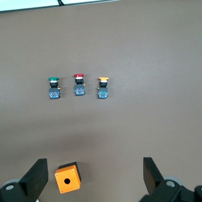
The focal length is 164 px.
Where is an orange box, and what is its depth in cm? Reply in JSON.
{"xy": [67, 177], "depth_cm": 58.2}
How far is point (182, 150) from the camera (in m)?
0.66
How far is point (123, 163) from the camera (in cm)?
65.0
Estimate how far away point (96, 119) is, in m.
0.64
